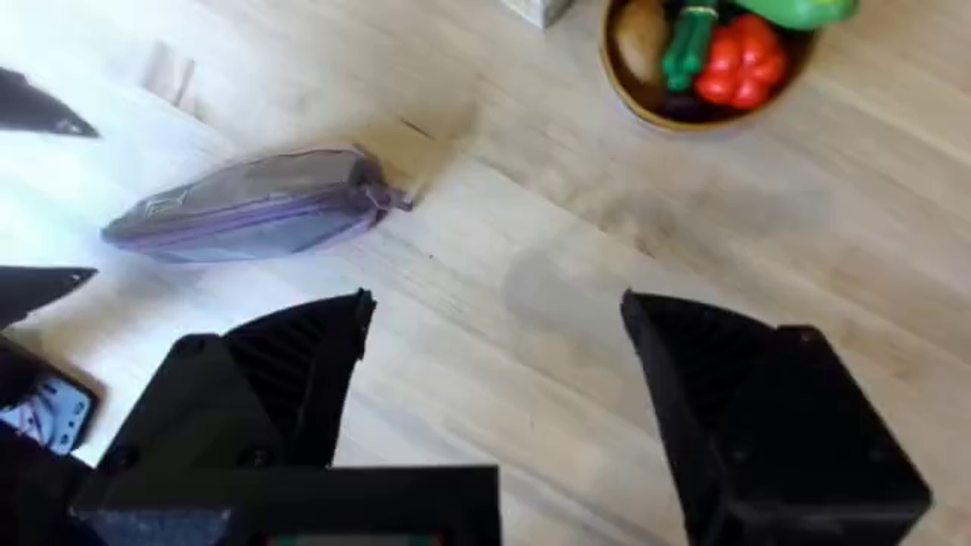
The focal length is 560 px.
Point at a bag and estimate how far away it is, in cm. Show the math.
Position in the image: (251, 205)
Endpoints: (113, 244), (385, 180)
Apparent size = sqrt((385 - 113)**2 + (244 - 180)**2) = 279 px
Real size ~ 22.3 cm
Distance from the camera = focal length * real size / apparent size = 560 * 22.3 / 279 = 44.8 cm
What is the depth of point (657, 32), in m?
0.361
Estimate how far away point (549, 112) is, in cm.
47.3
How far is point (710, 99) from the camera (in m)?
0.371
